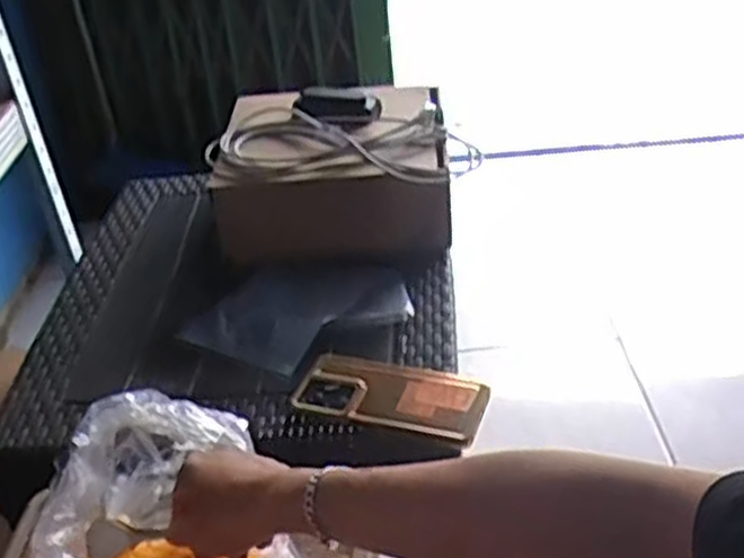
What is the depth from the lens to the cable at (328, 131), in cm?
100.8
